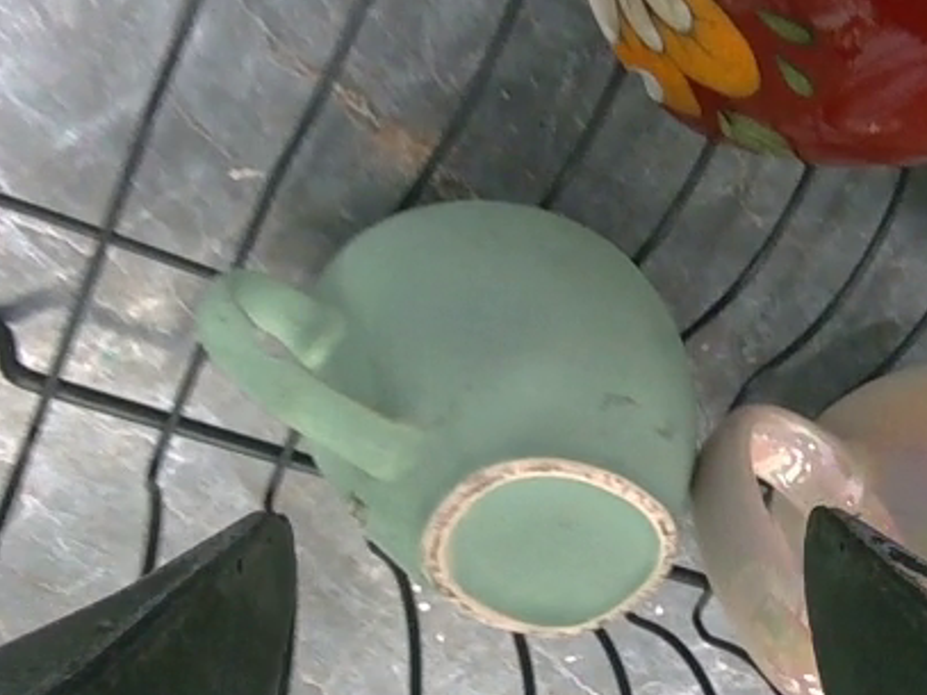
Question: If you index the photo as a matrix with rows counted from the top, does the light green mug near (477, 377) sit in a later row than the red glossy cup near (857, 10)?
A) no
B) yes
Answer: B) yes

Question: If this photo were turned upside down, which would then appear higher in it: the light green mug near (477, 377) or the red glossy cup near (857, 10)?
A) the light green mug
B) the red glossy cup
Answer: A) the light green mug

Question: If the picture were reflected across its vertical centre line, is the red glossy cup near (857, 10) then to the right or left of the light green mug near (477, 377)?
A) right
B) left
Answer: B) left

